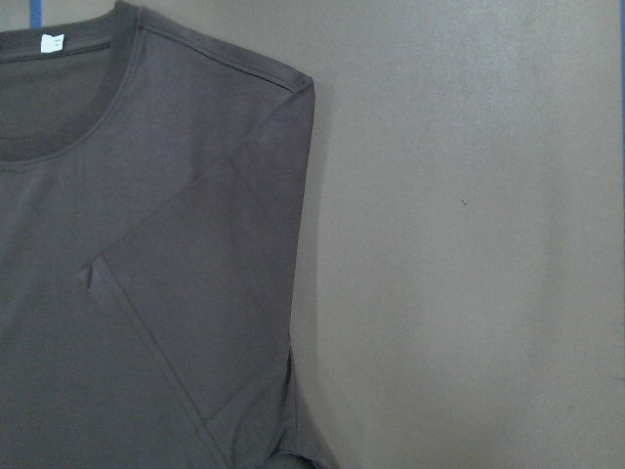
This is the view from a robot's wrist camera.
Q1. distance the spot at (x=112, y=452) and the spot at (x=162, y=373)
(in inches)
A1. 2.6

Q2. Distance between the spot at (x=191, y=83) and the spot at (x=271, y=249) please
(in inches)
A2. 5.1

Q3. Work out how far the spot at (x=169, y=415) is from the camera's viewpoint. (in inches)
A3. 11.8

Q4. I want to know how far the spot at (x=112, y=452) is from the camera. (in inches)
A4. 12.1

